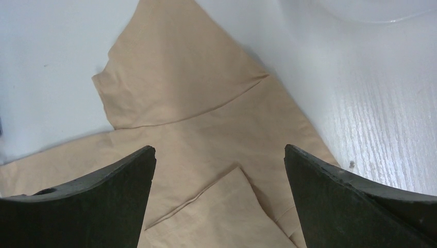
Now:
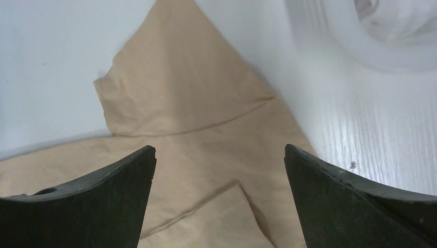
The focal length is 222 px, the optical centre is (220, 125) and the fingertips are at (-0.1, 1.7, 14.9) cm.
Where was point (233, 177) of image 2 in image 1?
[233, 160]
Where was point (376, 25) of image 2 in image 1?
out of view
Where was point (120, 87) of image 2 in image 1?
[117, 81]
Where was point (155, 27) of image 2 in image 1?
[146, 17]
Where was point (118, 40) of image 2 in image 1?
[111, 34]
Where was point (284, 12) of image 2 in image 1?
out of view
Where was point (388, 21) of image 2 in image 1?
out of view
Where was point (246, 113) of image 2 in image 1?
[241, 94]
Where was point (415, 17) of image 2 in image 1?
out of view
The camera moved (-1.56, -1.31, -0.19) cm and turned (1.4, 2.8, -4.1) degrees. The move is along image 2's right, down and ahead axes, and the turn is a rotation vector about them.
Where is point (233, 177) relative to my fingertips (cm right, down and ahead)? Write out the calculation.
In image 1: (233, 160)
Lens distortion: small
Without the rotation = (233, 160) rotated by (-1.4, -2.8, 4.1) degrees = (219, 166)
Parallax in x = 219 - 233 = -14 px
Pixels from centre = 219 - 220 = -1 px
Depth = (focal length * move right - pixels from centre * move ahead) / parallax = (222 * (-1.56) - (-1) * (-0.19)) / (-14) = (-346.32 - 0.19) / (-14) = -346.51 / (-14) = 24.8 cm
Right of the camera = (x - centre x) * depth / focal length = (233 - 220) * 24.8 / 222 = 1.5 cm
Down from the camera = (y - centre y) * depth / focal length = (177 - 125) * 24.8 / 222 = 5.8 cm
From the fingertips = (right, down, depth) - fingertips = (1.5, 5.8, 24.8) - (-0.1, 1.7, 14.9) = (1.6, 4.1, 9.9) cm
Between the fingers? no
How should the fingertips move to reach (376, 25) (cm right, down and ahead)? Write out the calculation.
In image 1: out of view, so can't triangulate
Depth ≈ 19.4 cm
Right of the camera ≈ 13.8 cm
Down from the camera ≈ -8.8 cm
From the fingertips = (right, down, depth) - fingertips = (13.8, -8.8, 19.4) - (-0.1, 1.7, 14.9) = (13.9, -10.5, 4.5) cm
Between the fingers? no
